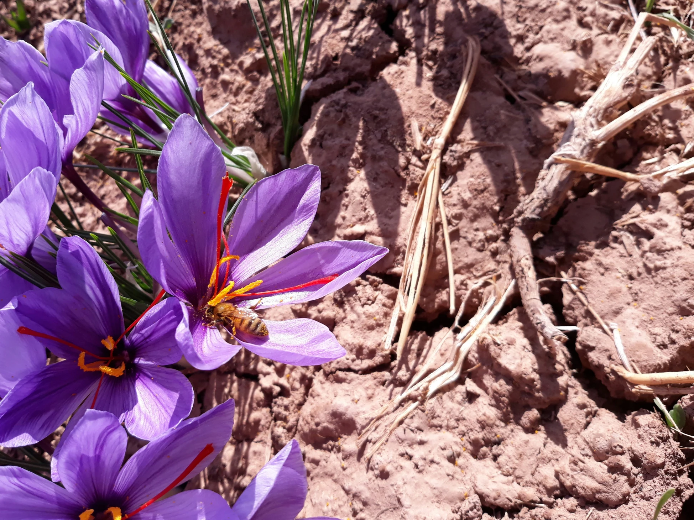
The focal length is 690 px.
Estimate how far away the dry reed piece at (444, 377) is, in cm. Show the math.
Edges: (516, 283), (363, 456)
Real size ≈ 6.0 cm
Size in pixels = √((516 - 363)² + (456 - 283)²) = 231 px
Depth = focal length · real size / size in pixels = 690 · 6.0 / 231 = 17.9 cm
